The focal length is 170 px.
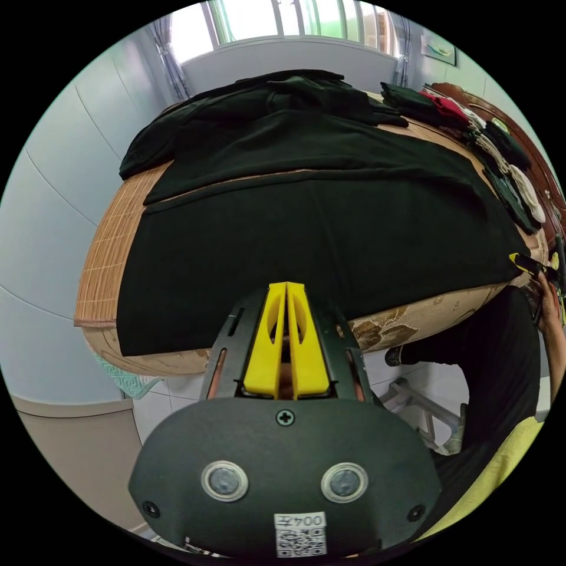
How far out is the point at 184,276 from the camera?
0.729 ft

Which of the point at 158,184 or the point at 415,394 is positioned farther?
the point at 415,394

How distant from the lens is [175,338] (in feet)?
0.68

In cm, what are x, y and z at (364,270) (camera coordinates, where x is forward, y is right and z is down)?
(20.7, 10.6, -2.4)

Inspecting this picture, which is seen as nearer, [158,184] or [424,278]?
[424,278]

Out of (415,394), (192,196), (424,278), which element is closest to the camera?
(424,278)

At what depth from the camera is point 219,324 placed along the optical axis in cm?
20.2

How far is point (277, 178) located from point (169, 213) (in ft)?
0.74

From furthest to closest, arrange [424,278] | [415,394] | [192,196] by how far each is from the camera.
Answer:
1. [415,394]
2. [192,196]
3. [424,278]

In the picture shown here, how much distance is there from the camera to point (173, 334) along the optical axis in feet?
0.68

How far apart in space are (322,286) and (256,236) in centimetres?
11.9

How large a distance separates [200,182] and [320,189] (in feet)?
0.84

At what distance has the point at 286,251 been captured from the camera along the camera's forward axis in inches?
8.76

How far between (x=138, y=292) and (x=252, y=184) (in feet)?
0.92

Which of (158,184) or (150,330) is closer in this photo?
(150,330)

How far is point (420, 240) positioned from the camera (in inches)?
8.43

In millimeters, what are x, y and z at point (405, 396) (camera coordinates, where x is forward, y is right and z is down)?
(515, 532, 474)

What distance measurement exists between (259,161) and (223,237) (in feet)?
0.70

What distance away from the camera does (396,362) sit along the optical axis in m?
0.67

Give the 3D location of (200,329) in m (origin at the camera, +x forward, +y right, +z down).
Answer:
(0.204, -0.115, 0.056)

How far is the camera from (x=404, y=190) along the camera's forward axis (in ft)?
0.80

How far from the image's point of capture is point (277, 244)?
0.23m

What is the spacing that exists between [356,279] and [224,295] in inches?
6.86
